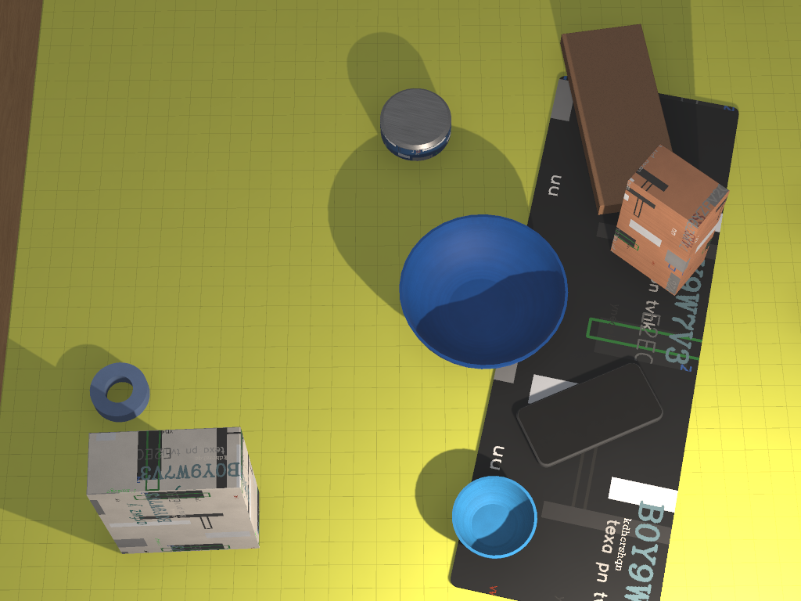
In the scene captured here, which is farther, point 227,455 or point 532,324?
point 532,324

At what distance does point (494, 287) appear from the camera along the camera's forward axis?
73.41 inches

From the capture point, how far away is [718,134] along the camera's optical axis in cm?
195.1

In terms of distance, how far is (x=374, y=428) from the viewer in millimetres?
1802

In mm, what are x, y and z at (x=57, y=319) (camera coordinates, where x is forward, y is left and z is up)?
(1860, 394, -22)

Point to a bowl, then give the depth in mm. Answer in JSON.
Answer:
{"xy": [483, 291], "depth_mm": 1863}

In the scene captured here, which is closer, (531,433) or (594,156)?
(531,433)

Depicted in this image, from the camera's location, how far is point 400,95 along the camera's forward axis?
1.94 meters

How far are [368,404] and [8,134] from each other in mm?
1360

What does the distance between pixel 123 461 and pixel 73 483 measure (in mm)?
235

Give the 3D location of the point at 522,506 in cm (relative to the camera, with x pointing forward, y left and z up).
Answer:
(174.3, -13.2, -22.2)

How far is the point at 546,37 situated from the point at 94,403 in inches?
28.18

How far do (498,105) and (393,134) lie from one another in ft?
0.48

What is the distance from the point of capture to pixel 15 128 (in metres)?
2.93

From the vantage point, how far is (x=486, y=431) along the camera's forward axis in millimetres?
1796

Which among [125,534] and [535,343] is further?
[535,343]

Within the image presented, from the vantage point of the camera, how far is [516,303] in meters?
1.86

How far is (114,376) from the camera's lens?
1.81 meters
